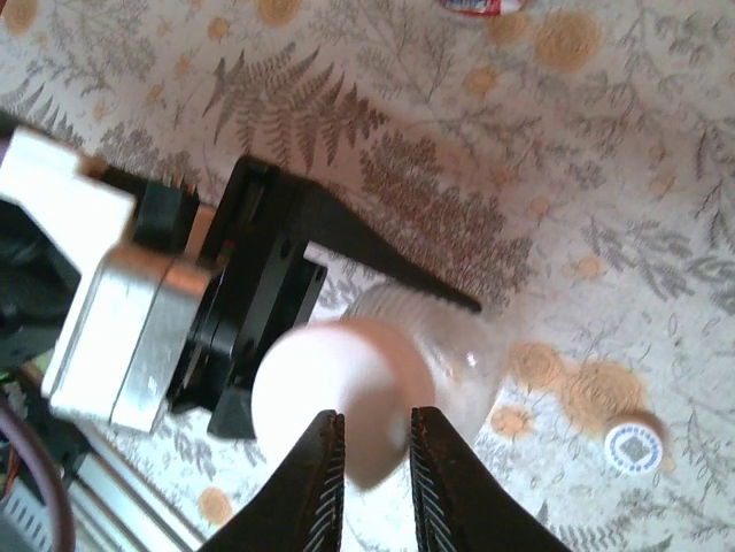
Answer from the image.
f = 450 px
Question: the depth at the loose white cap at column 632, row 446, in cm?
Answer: approx. 24.6 centimetres

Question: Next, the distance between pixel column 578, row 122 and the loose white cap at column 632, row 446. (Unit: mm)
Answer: approx. 192 millimetres

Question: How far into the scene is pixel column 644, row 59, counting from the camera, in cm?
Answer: approx. 26.3 centimetres

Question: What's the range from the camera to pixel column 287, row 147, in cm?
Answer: approx. 33.7 centimetres

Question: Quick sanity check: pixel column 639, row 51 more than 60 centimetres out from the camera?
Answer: no

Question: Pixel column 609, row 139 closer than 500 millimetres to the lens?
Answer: yes

